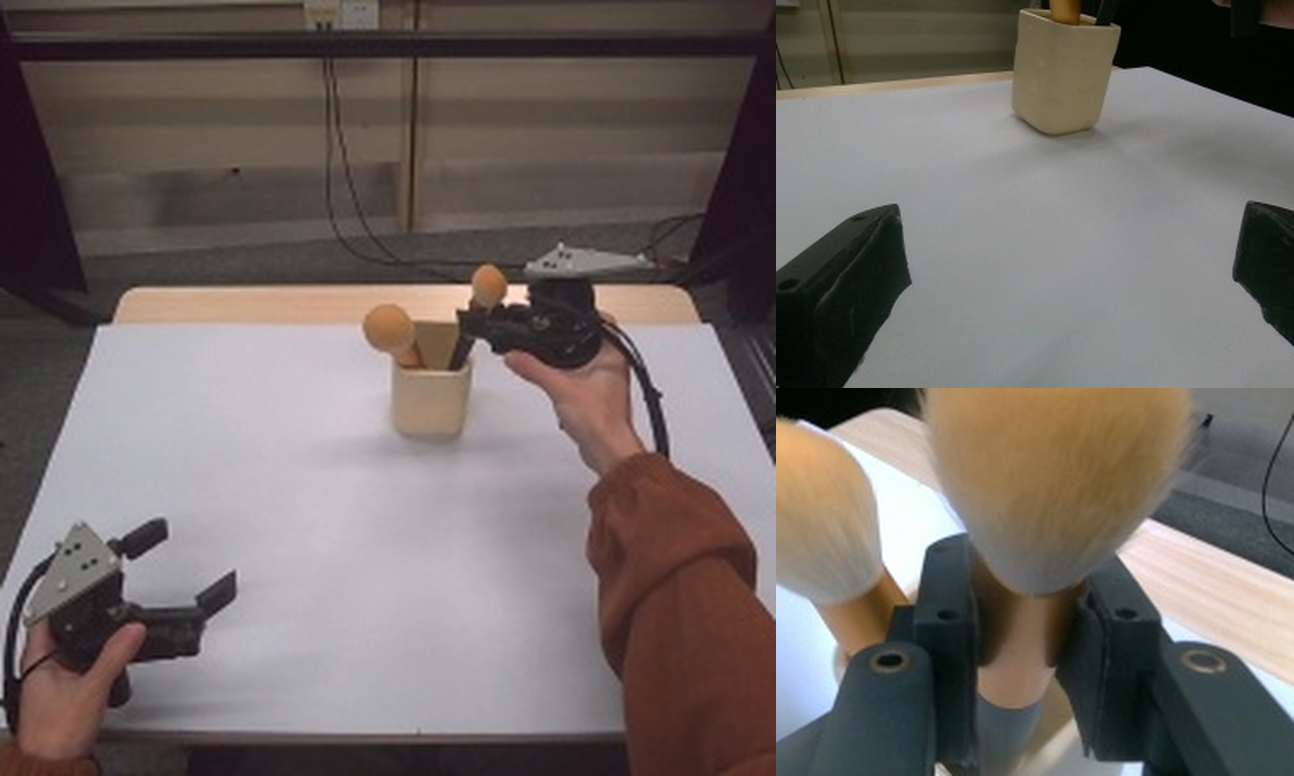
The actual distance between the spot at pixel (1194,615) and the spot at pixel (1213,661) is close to 29 centimetres.
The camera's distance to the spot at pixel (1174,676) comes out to 7 centimetres.
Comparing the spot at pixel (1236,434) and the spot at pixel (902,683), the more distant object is the spot at pixel (1236,434).
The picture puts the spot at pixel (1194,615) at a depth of 35 centimetres.
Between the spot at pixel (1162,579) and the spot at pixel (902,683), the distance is 33 centimetres.
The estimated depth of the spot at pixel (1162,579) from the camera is 37 centimetres.
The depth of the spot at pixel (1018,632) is 9 centimetres.
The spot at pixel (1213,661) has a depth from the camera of 7 centimetres.
